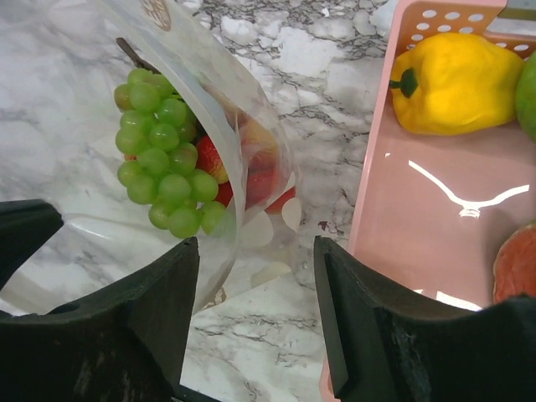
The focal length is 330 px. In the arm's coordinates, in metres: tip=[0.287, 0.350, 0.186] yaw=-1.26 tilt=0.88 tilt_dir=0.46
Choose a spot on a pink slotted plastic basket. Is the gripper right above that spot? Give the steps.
Pink slotted plastic basket: pixel (441, 200)
Where the gripper would land: (288, 229)
Gap right in the picture ~ 0.128 m
Gap up in the picture ~ 0.019 m
Picture right, in the arm's axes = (cos(yaw), sin(yaw)) = (cos(-1.26), sin(-1.26)) = (0.306, -0.952)
Picture up, in the arm's axes = (-sin(yaw), cos(yaw)) = (0.952, 0.306)
Move = gap right * picture right + gap up * picture up = 0.128 * (0.306, -0.952) + 0.019 * (0.952, 0.306) = (0.057, -0.116) m
Target = tip + move = (0.287, 0.350) + (0.057, -0.116) = (0.344, 0.234) m
Distance to move = sqrt(0.057**2 + (-0.116)**2) = 0.129 m
Lined up (within 0.02 m)? 0.129 >= 0.02, so no
